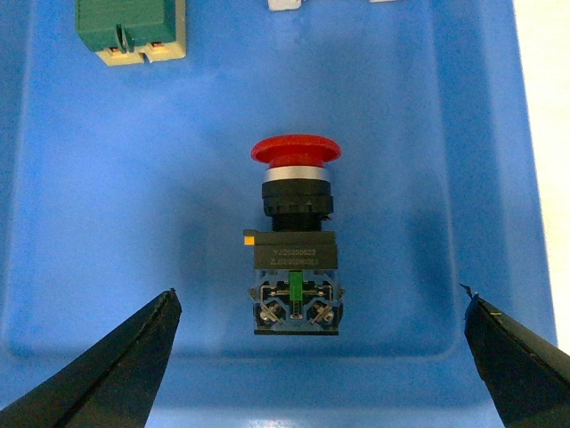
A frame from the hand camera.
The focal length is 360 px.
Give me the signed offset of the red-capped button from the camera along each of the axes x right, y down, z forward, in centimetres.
[0.5, -2.6, 13.3]
